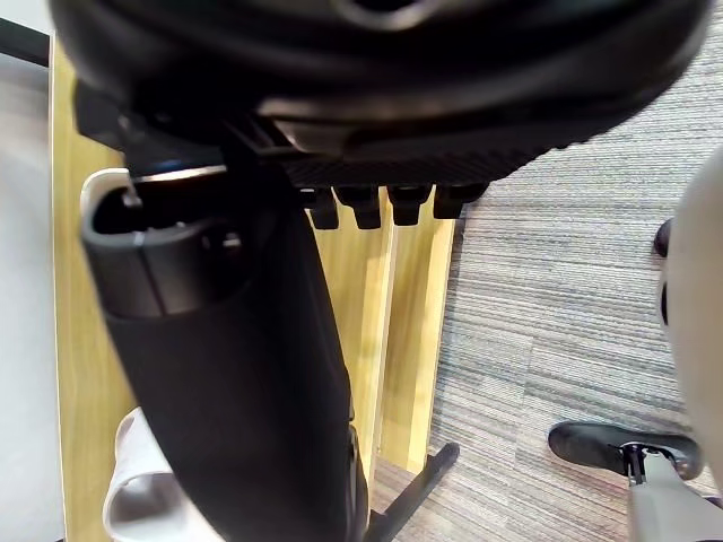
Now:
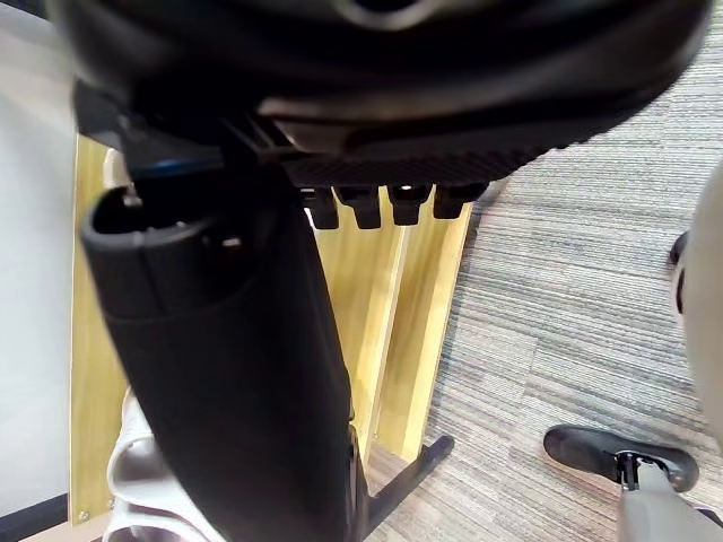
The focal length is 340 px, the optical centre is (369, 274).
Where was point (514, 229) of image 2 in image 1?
[500, 231]
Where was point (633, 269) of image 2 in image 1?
[619, 261]
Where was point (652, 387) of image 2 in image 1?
[650, 377]
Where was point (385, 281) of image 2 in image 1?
[377, 291]
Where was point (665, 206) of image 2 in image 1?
[644, 197]
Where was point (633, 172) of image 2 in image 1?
[609, 167]
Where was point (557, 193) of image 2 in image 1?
[538, 193]
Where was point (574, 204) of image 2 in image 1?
[556, 203]
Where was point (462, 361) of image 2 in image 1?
[460, 366]
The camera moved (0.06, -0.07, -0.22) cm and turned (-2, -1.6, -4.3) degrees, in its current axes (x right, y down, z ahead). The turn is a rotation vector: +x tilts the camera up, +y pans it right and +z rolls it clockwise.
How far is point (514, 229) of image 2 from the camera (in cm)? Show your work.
In image 1: (500, 231)
Lens distortion: small
Corrected for the turn = (500, 231) rotated by (2, 1.6, 4.3) degrees = (515, 229)
Shift in x = 515 - 514 = 1 px, too small to triangulate
Depth by eye ≈ 58.5 cm
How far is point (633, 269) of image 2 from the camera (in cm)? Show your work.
In image 1: (619, 261)
Lens distortion: small
Corrected for the turn = (619, 261) rotated by (2, 1.6, 4.3) degrees = (635, 268)
Shift in x = 635 - 633 = 2 px, too small to triangulate
Depth by eye ≈ 49.7 cm
